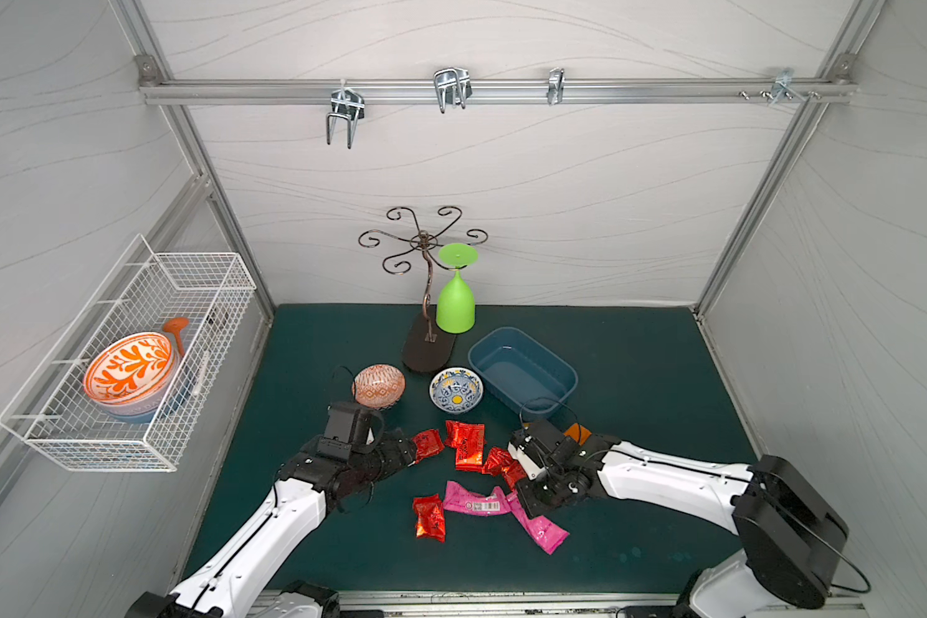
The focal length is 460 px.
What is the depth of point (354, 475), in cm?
64.4
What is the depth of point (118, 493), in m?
0.727
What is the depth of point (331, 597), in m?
0.670
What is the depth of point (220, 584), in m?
0.438
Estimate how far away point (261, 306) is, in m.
1.224
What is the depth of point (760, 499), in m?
0.496
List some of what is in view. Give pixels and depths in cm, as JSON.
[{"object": "blue patterned small bowl", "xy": [452, 389], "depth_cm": 106.6}, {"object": "orange spoon in basket", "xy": [176, 324], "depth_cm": 76.3}, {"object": "dark cup stand with rod", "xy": [427, 349], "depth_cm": 113.8}, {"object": "orange white bowl in basket", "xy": [126, 378], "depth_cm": 65.0}, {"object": "green plastic goblet", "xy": [455, 309], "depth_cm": 92.6}]
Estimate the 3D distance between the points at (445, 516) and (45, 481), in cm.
60.7
